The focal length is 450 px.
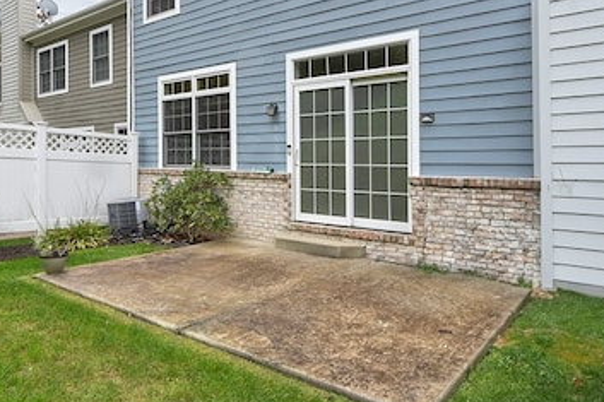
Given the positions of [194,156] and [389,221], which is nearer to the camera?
[389,221]

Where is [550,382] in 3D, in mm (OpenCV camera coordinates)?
(1399, 1002, 2808)

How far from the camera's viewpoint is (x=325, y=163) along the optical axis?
6258 millimetres

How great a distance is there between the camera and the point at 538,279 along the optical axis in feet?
15.3

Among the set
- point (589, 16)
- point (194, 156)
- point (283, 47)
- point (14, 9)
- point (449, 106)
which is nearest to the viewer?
point (589, 16)

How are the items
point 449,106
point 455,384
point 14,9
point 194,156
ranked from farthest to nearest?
1. point 14,9
2. point 194,156
3. point 449,106
4. point 455,384

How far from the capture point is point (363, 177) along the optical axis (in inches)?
234

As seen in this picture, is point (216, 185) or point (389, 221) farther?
point (216, 185)

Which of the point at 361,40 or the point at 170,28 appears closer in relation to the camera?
the point at 361,40

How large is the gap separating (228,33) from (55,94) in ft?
25.2

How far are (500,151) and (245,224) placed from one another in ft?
12.8

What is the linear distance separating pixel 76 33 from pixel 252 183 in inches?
316

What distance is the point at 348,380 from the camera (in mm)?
2713

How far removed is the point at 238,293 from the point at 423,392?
219 cm

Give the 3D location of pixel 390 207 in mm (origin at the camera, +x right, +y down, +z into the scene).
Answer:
(1098, 45, 5755)

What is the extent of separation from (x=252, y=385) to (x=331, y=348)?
669 mm

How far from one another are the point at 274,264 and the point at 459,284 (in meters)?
2.07

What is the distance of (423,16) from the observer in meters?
5.15

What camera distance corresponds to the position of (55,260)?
4.92 metres

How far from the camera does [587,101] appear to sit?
13.7 ft

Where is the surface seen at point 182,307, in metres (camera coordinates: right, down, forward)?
(-1.05, 0.89, 3.96)

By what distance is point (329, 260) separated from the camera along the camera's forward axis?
226 inches

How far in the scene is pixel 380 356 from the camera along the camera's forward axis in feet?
9.96
